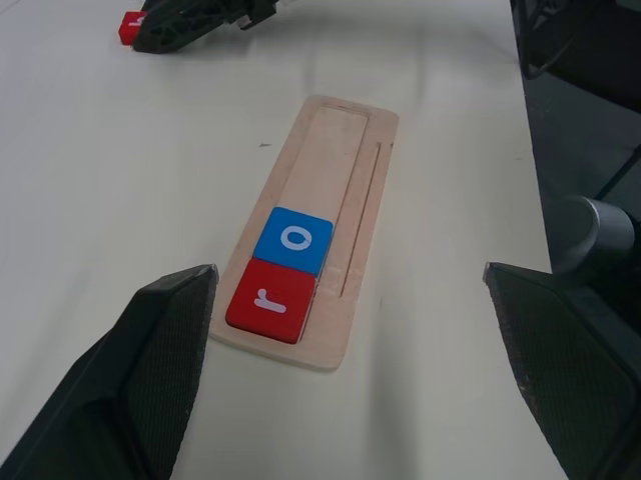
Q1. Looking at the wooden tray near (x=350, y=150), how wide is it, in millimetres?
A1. My estimate is 54 millimetres.

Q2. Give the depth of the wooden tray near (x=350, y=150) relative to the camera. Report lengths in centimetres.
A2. The depth is 20.6 centimetres.

